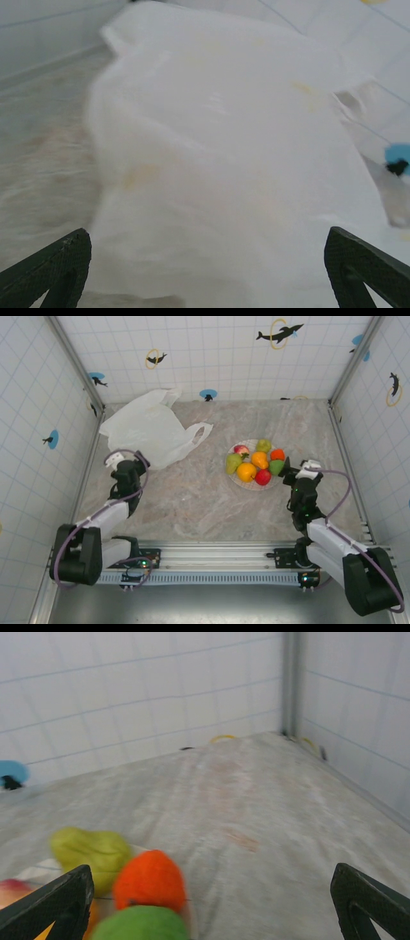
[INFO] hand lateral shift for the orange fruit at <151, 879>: left by 4.9 centimeters
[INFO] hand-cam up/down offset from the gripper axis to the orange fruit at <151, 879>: down by 8.4 centimeters
